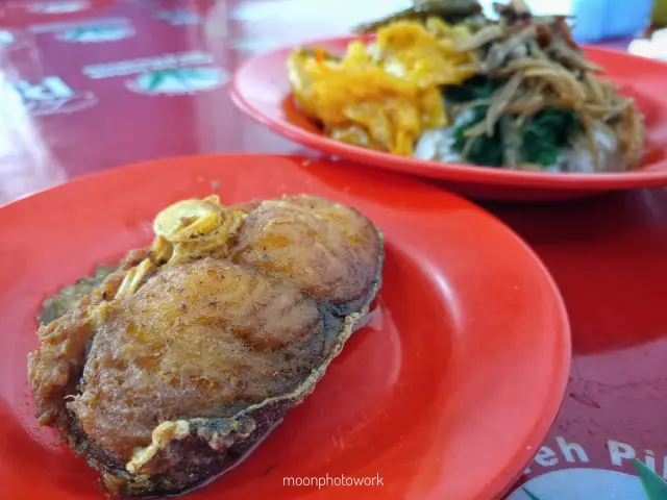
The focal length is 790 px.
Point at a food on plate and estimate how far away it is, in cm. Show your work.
Position in the image: (203, 339)
Endpoints: (63, 439), (363, 217)
Size in the image = sqrt((363 - 63)^2 + (439 - 217)^2) = 373 px
Physical size ≈ 11.0 cm
Distance from the camera = focal length * physical size / size in the image = 790 * 11.0 / 373 = 23.3 cm
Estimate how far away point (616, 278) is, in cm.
31.9
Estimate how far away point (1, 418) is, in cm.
23.7
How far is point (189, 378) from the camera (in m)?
0.22
